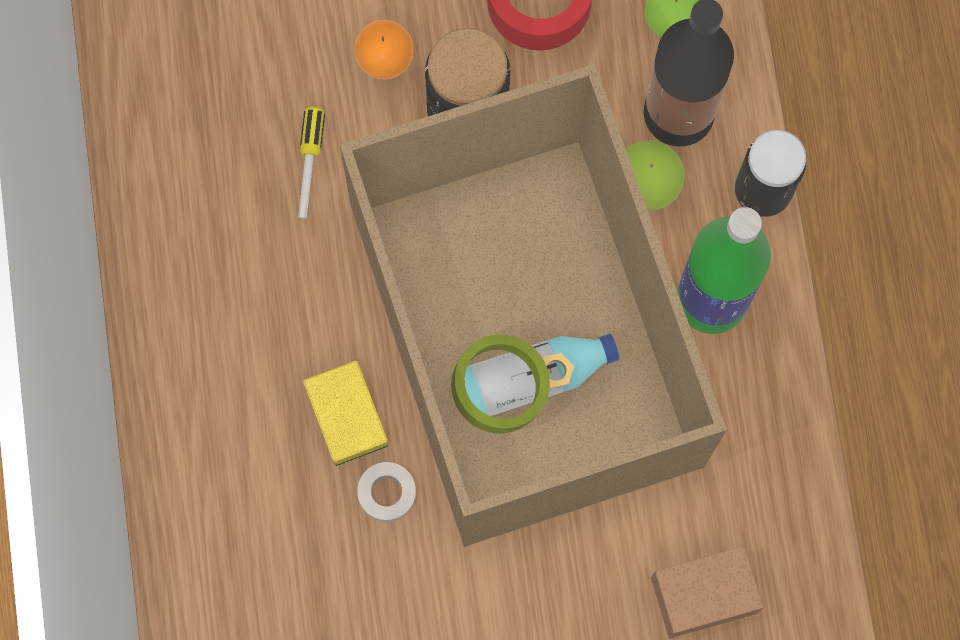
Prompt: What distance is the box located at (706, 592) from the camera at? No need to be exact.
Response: Around 2.3 meters

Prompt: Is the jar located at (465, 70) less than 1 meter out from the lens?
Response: No

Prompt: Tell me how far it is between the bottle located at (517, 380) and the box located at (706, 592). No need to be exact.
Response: Around 0.3 meters

